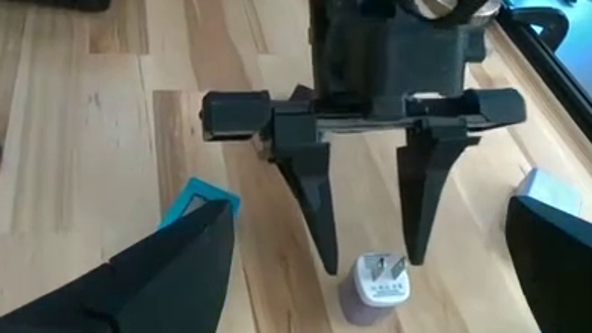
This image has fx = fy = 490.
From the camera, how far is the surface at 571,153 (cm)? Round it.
45 centimeters
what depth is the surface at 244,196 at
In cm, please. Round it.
33 centimeters
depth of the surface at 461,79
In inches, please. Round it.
9 inches
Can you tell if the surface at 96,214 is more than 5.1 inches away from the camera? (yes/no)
yes
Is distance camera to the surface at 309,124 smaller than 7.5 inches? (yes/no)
no
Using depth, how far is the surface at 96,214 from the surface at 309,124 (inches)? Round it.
6 inches
